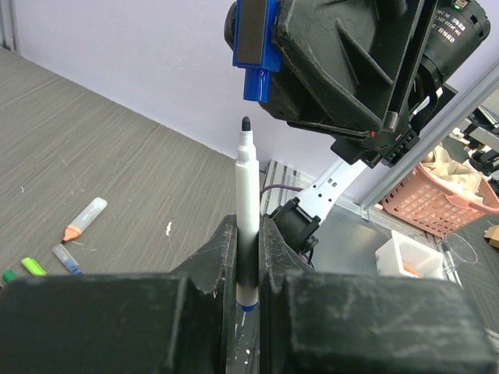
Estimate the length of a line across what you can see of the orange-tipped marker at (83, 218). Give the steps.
Real size: about 9.8 cm
Edge pixels: (62, 243), (102, 198)
Size in pixels = sqrt((102 - 62)^2 + (243 - 198)^2) = 60 px
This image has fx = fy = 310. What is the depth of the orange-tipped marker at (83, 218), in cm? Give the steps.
Depth = focal length * real size / size in pixels = 310 * 9.8 / 60 = 50.6 cm
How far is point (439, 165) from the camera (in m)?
0.828
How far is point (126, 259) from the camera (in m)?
0.495
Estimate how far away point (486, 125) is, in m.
0.781
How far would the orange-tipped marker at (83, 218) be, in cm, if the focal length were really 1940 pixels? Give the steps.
Depth = focal length * real size / size in pixels = 1940 * 9.8 / 60 = 316.9 cm
